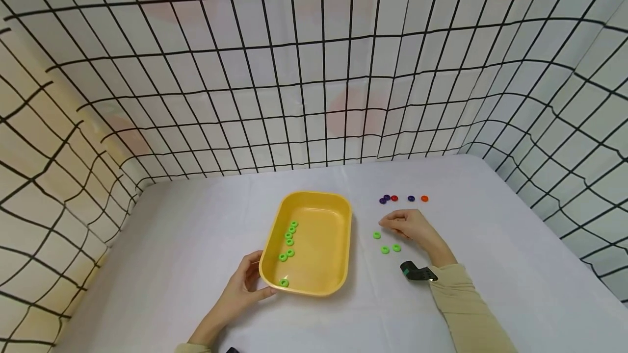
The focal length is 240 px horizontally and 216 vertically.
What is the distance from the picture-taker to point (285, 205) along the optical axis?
20.95 inches

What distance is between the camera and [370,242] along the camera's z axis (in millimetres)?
527

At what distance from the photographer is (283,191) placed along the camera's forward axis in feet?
2.147

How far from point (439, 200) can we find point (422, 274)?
0.245 meters

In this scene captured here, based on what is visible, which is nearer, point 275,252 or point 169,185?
point 275,252

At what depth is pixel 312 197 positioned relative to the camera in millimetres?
537

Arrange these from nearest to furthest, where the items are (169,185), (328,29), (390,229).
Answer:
(328,29) → (390,229) → (169,185)

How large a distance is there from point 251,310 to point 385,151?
0.543m

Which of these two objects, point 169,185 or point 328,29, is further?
point 169,185

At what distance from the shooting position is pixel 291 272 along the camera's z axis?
0.490 metres

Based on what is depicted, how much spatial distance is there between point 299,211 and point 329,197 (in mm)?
98

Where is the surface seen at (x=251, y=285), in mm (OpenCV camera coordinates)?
(-112, 235, 465)

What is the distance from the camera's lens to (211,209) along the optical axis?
61.8cm

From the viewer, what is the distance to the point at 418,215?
48.7cm

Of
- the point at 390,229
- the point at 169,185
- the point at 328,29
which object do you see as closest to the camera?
the point at 328,29

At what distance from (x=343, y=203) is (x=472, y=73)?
0.437 meters

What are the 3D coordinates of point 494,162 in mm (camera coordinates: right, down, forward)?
(555, -50, 711)

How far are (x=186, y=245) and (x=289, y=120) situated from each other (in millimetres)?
409

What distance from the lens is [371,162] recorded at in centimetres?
70.7

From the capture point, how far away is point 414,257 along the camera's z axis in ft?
1.611

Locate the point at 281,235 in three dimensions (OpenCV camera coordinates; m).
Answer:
(-0.061, 0.143, 0.527)

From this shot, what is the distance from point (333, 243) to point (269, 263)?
0.145 metres

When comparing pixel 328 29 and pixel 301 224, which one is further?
pixel 301 224
